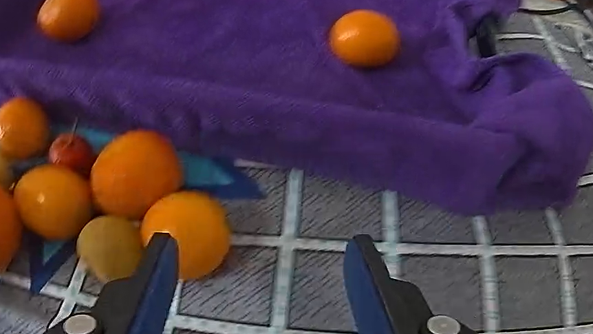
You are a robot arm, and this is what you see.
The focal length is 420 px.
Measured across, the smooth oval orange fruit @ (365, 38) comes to 3.8 cm.
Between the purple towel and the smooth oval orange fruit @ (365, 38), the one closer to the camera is the smooth oval orange fruit.
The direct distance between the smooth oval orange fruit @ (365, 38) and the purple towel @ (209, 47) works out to 9.0 cm.
